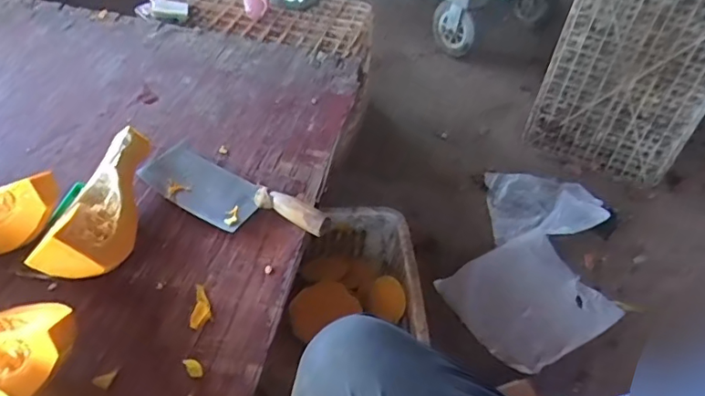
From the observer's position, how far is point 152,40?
100.5 cm

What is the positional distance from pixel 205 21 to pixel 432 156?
636 millimetres

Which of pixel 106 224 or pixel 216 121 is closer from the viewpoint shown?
pixel 106 224

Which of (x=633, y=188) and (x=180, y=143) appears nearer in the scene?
(x=180, y=143)

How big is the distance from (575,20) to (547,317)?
650 mm

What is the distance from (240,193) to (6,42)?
58.6cm

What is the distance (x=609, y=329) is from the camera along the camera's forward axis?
1.050m

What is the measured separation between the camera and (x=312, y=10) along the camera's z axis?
1311 mm

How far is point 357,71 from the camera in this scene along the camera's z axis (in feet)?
3.359

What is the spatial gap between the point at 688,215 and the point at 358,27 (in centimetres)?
90.3

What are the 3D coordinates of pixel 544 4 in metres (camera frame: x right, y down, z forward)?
(0.693, -0.698, 1.966)

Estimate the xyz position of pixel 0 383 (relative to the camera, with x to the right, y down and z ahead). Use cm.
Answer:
(-32.5, 17.1, 50.3)

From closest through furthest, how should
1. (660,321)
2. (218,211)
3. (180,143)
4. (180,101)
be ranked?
(218,211) < (180,143) < (180,101) < (660,321)

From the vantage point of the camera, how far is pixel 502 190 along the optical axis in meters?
1.350

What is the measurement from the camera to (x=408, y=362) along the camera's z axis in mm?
486

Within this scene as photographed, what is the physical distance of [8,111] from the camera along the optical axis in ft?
2.760

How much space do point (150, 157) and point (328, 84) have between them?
0.345m

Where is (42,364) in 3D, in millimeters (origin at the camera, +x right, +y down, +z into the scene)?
(-280, 150, 493)

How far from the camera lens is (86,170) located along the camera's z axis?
31.90 inches

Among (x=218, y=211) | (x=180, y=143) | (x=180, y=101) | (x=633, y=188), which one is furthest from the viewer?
(x=633, y=188)

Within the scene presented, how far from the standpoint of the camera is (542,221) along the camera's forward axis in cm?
127.3

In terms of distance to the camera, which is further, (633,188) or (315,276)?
(633,188)

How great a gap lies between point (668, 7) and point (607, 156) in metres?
0.381
